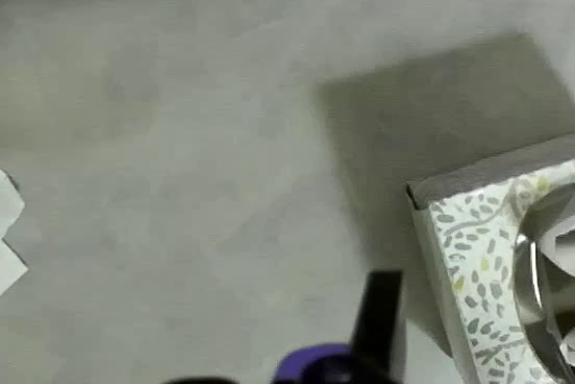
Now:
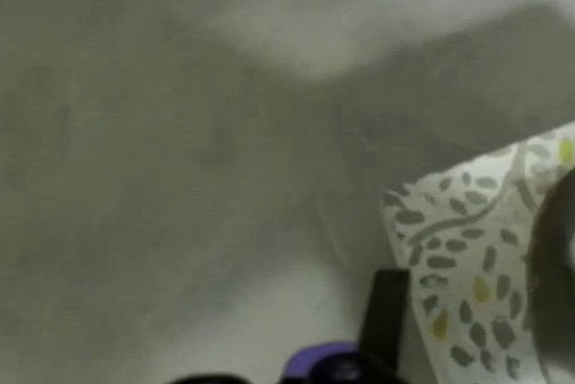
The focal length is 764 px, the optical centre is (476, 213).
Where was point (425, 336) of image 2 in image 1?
[452, 288]
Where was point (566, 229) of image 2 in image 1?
[539, 232]
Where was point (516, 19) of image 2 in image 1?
[498, 42]
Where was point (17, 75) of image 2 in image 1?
[115, 54]
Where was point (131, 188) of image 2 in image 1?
[204, 147]
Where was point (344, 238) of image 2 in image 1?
[362, 195]
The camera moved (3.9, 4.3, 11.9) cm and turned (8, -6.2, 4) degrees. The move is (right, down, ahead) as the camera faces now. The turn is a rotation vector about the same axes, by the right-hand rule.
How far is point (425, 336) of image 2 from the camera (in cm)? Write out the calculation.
Match in image 1: (452, 288)
Lens distortion: small
With the camera's turn undone = (452, 288) rotated by (-8, 6.2, -4) degrees = (545, 397)
Parallax in x = 545 - 425 = 120 px
Pixels from centre = 545 - 476 = 69 px
Depth = (focal length * move right - pixels from centre * move ahead) / parallax = (764 * 3.9 - 69 * 11.9) / 120 = (2979.6 - 821.1) / 120 = 2158.5 / 120 = 18.0 cm
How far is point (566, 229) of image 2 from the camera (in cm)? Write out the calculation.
Match in image 1: (539, 232)
Lens distortion: small
With the camera's turn undone = (539, 232) rotated by (-8, 6.2, -4) degrees = (630, 333)
Parallax in y = 333 - 229 = 104 px
Pixels from centre = 333 - 213 = 120 px
Depth = (focal length * move down - pixels from centre * move ahead) / parallax = (764 * 4.3 - 120 * 11.9) / 104 = (3285.2 - 1428) / 104 = 1857.2 / 104 = 17.9 cm
